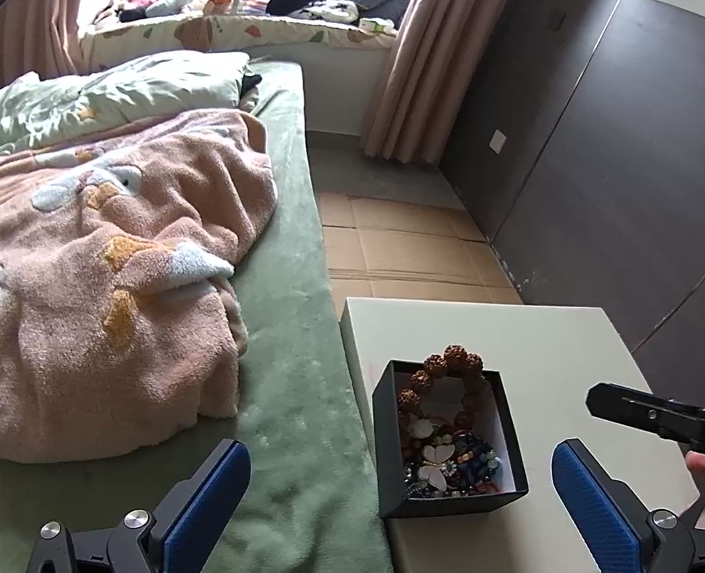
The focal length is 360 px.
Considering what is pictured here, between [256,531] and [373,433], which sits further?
[373,433]

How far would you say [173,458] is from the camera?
9.51 inches

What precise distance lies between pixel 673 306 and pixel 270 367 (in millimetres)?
901

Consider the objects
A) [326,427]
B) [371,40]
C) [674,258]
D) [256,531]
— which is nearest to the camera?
[256,531]

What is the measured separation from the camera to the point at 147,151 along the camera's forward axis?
408 millimetres

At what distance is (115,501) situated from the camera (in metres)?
0.202

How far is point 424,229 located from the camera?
1422 mm

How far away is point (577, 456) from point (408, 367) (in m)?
0.208

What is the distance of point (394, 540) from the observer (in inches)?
9.09

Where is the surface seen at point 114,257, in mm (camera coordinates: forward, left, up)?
(253, 198, 31)

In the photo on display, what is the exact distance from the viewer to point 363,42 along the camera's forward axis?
1410mm

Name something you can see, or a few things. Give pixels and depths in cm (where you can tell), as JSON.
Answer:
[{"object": "brown bead bracelet", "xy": [443, 365]}, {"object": "white table", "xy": [559, 340], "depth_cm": 43.7}, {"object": "dark wall", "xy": [659, 162], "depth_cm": 65.6}, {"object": "black open box", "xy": [504, 445], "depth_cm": 25.7}, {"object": "green sheet", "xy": [290, 373], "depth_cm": 32.3}, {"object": "pink blanket", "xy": [102, 293], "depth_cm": 23.3}]

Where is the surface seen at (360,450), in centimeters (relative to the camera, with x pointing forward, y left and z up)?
(28.5, -0.4, -13.9)

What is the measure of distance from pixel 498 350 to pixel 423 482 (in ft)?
0.686

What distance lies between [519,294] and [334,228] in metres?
0.721

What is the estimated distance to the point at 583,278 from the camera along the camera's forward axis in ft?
3.063

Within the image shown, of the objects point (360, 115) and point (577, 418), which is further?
point (360, 115)

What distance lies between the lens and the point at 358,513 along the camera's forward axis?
0.240m
